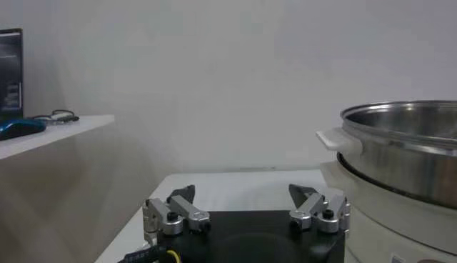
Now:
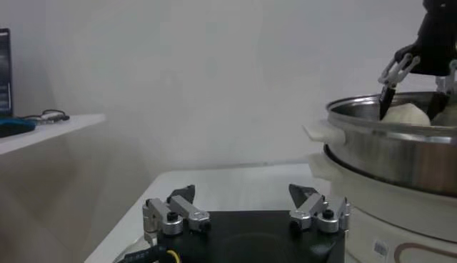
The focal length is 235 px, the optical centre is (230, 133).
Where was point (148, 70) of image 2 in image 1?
[157, 72]
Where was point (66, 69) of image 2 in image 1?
[76, 70]
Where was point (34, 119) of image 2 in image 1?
[44, 119]
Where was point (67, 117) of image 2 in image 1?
[76, 118]
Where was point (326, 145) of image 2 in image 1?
[340, 154]
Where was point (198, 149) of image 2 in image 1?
[205, 152]
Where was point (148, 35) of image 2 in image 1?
[158, 37]
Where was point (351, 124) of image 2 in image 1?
[368, 134]
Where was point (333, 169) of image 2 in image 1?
[348, 179]
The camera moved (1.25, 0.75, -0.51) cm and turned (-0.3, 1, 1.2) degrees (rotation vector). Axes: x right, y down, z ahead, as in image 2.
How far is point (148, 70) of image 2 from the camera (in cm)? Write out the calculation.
In image 1: (157, 72)
Lens distortion: small
Without the rotation = (157, 72) rotated by (0.3, -1, -1.2) degrees = (151, 72)
Shift in x = 151 − 148 = 3 px, too small to triangulate
Depth ≈ 70.3 cm
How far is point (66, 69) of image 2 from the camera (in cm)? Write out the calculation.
In image 1: (76, 70)
Lens distortion: small
Without the rotation = (76, 70) rotated by (0.3, -1, -1.2) degrees = (69, 71)
Shift in x = 69 − 66 = 3 px, too small to triangulate
Depth ≈ 72.5 cm
